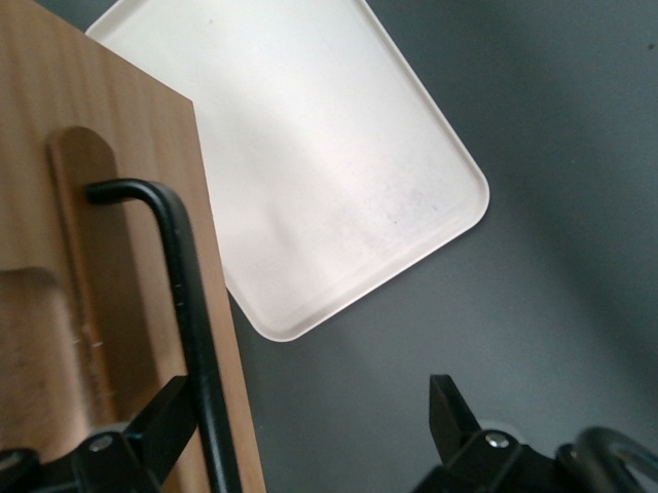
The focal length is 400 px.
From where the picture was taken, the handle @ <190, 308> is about 13.9 centimeters away.
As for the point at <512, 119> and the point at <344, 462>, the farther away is the point at <344, 462>.
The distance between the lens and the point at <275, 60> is 38.7 centimeters.
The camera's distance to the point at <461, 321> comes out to 38.9 centimeters.
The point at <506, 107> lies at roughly 36.3 centimeters from the camera.
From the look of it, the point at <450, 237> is 38.1 centimeters from the camera.
